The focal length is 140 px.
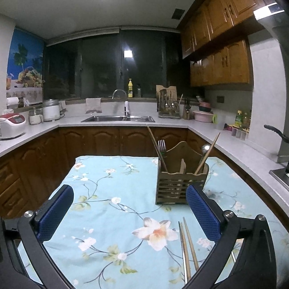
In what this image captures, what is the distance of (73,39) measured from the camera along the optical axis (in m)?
1.531

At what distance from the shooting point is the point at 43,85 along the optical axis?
169.8 cm

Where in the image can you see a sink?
(118, 119)

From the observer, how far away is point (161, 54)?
1782 mm

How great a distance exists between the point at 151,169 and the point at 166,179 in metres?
0.241

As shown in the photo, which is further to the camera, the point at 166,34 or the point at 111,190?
the point at 166,34

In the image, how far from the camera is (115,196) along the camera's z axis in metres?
0.418

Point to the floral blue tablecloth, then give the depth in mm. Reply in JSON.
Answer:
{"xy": [113, 200], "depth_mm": 401}

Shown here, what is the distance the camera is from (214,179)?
21.00 inches

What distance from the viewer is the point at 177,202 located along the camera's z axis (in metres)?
0.397

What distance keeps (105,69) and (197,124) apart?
154.0 cm

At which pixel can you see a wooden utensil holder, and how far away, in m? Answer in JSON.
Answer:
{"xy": [182, 182], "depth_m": 0.370}

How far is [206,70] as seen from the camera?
1.335 meters

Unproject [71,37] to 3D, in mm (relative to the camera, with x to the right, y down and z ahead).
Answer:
(-1131, -1788, 1505)

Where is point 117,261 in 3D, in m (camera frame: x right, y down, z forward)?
(-0.048, 0.247, 0.208)

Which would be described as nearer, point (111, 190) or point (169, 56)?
point (111, 190)

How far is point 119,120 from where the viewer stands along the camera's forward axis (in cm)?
146.2

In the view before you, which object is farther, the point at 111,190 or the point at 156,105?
the point at 156,105

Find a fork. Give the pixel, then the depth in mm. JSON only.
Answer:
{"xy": [162, 145], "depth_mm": 421}

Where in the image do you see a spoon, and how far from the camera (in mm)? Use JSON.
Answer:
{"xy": [206, 147], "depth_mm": 404}

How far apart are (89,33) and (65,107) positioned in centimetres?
129.6

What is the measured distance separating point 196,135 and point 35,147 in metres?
1.459
